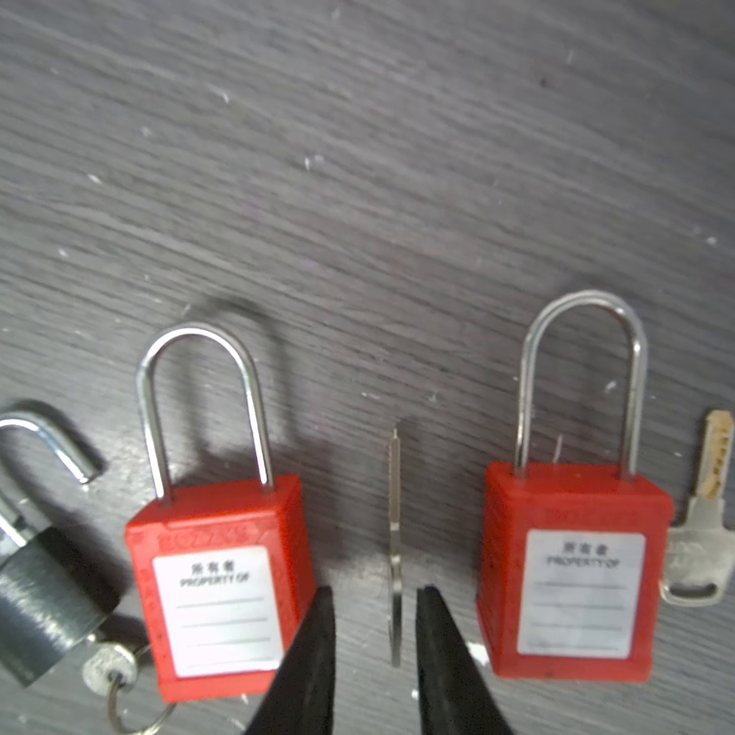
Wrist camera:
If the image were mirrored left-to-right, which side would the black padlock be on relative to the silver key at (x=702, y=544), right or left?
A. left
B. right
B
Relative to the black padlock, is steering to the left a move away from or toward it?
A. toward
B. away from
A
Which half, top or bottom, does the silver key at (x=702, y=544) occupy after the frame is given a three-quarter turn clockwise?
A. bottom
B. top
B
